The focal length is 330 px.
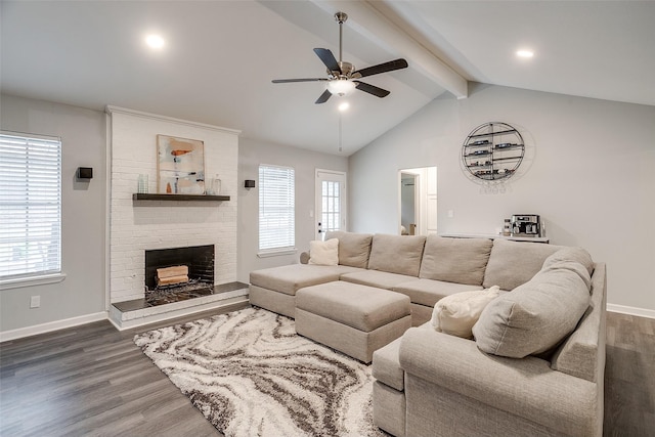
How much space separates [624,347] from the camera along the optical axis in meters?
3.11

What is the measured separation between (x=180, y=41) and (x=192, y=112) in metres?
1.26

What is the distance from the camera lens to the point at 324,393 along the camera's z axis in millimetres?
2289

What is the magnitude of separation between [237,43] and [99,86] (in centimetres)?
154

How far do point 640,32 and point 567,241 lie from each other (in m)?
3.09

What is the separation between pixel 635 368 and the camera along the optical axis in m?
2.68

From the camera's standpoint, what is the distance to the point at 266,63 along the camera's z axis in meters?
3.88

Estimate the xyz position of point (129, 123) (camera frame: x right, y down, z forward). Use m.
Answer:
(-2.41, -1.16, 4.05)

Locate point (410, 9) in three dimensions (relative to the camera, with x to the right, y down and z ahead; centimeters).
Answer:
(79, -199, 317)

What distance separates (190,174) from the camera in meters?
4.62

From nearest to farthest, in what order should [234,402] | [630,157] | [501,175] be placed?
[234,402] → [630,157] → [501,175]

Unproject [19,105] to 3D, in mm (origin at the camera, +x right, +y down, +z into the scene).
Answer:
(-3156, -1155, 3420)

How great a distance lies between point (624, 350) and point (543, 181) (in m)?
2.52

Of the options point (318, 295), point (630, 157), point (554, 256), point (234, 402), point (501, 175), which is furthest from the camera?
point (501, 175)

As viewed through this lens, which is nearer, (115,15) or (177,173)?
(115,15)

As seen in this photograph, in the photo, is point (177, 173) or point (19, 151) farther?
point (177, 173)

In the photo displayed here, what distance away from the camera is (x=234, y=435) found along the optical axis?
74.1 inches

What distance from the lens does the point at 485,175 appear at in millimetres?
5320

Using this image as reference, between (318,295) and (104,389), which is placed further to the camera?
(318,295)

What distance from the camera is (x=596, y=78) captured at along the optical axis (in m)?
3.42

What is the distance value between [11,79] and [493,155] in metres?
6.01

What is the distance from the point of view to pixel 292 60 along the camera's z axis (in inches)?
155

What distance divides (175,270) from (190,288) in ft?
1.05
